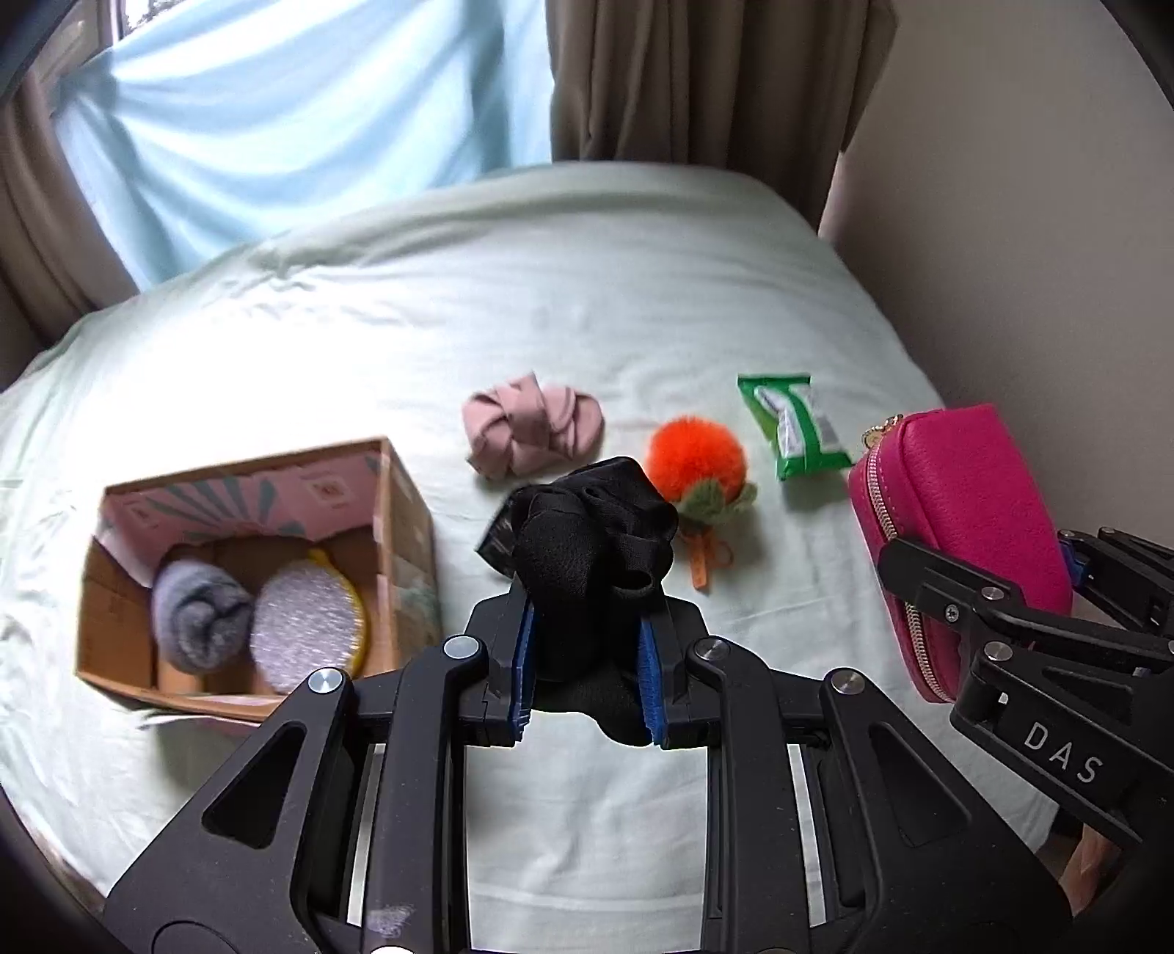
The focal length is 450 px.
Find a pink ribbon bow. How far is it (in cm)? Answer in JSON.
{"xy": [523, 428], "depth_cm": 32.9}
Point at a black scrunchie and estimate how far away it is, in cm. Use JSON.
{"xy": [593, 548], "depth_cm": 9.3}
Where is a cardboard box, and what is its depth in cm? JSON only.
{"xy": [246, 518], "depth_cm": 27.5}
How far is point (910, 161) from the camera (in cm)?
45.2
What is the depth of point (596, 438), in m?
0.36
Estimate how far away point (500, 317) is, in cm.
44.4
